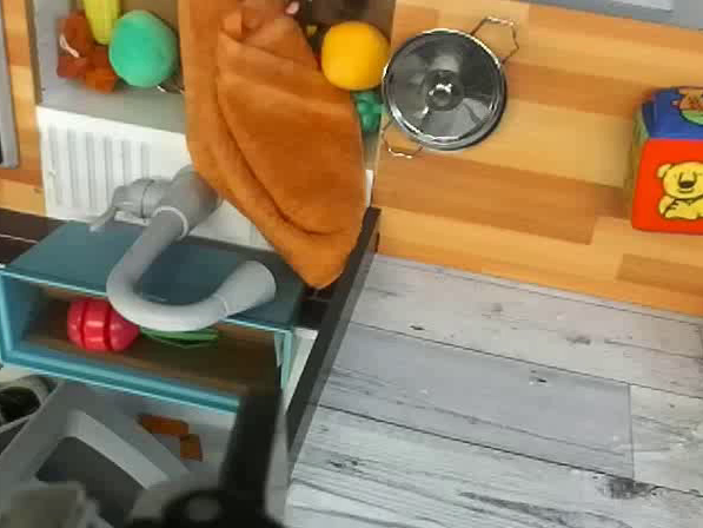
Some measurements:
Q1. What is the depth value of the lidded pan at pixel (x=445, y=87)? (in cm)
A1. About 70.0 cm from the camera.

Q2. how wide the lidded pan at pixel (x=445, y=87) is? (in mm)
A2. Around 104 mm across.

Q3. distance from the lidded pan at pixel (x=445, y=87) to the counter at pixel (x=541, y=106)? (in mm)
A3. About 86 mm apart.

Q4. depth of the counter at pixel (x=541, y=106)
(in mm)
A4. Roughly 725 mm from the viewpoint.

